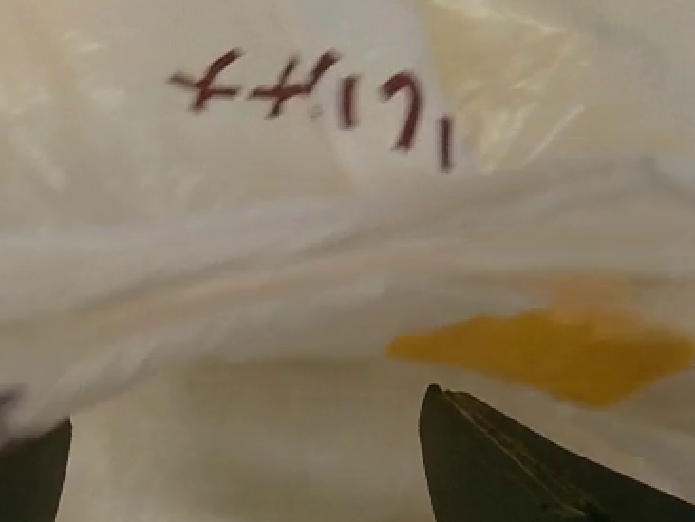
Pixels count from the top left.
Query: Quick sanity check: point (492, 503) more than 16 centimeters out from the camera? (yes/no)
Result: No
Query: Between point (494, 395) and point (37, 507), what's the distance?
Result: 12.2 centimeters
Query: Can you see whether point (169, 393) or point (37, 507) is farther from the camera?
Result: Point (169, 393)
